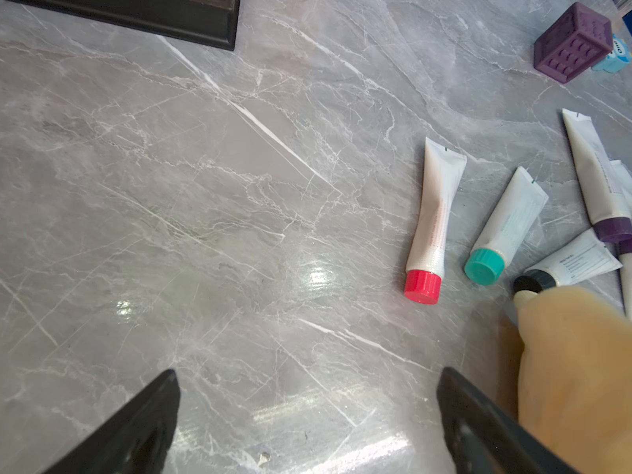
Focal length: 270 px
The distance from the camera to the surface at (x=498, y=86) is 35.2 cm.
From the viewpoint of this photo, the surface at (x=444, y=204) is 23.8 cm away.
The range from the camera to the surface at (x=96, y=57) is 22.9 cm.
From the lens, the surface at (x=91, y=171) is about 20.6 cm away.
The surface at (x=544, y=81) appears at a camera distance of 38.0 cm.
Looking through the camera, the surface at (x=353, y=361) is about 21.9 cm away.
